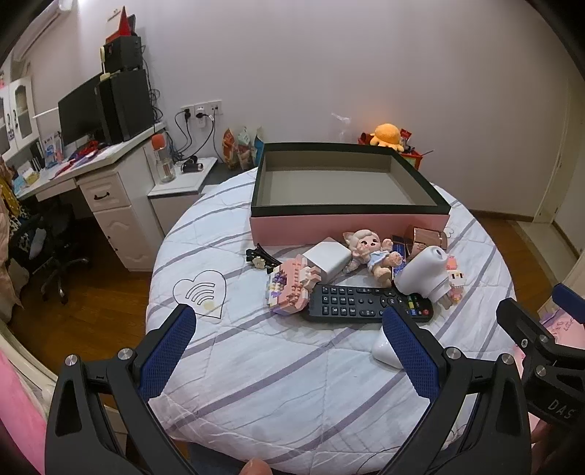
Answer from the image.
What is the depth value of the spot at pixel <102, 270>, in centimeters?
116.3 cm

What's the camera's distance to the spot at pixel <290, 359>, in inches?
7.1 in

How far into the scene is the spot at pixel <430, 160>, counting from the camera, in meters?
1.231 m

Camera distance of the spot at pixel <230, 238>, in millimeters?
299 mm

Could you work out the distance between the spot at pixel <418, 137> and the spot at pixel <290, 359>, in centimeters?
146.8 cm

